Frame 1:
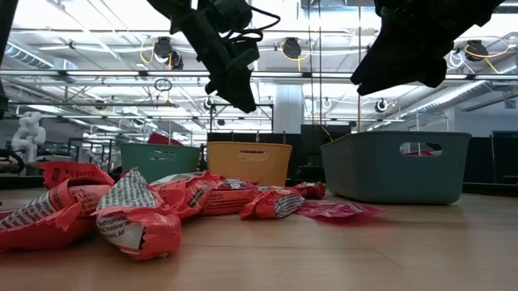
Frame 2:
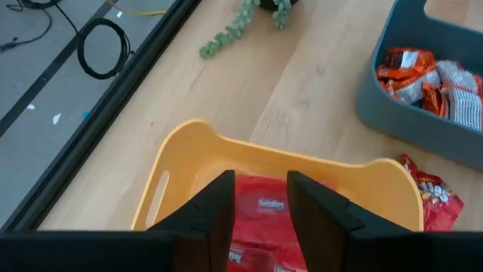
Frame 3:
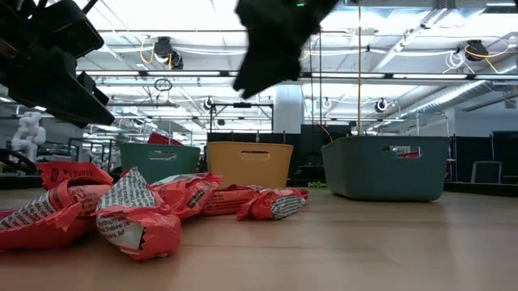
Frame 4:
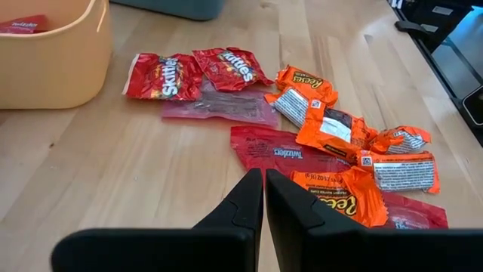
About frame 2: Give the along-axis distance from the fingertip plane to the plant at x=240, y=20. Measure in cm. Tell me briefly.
Around 25.5 centimetres forward.
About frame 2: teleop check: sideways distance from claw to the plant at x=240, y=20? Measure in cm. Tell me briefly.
Best guess: 1.6 centimetres to the left.
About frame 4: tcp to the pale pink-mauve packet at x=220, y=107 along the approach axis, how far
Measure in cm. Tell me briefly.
Roughly 13.9 centimetres.
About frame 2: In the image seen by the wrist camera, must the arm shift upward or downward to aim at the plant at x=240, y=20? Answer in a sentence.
The gripper should go up.
